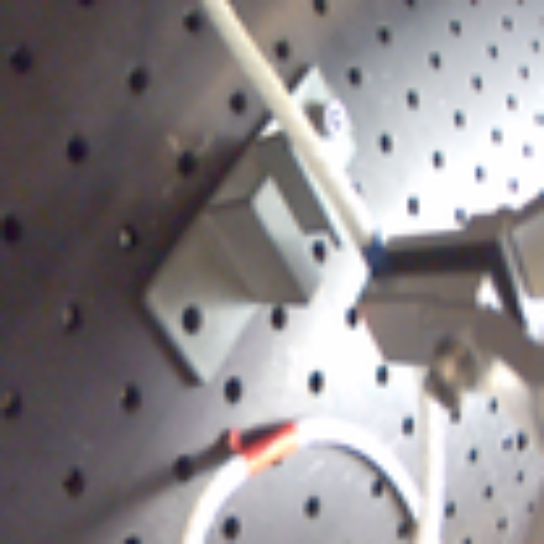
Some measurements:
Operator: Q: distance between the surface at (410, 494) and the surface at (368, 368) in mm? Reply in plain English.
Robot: 49 millimeters
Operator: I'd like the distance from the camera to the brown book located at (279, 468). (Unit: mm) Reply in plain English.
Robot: This image doesn't seem to have a brown book in it.
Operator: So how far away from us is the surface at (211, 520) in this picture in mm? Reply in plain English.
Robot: Roughly 171 millimeters.
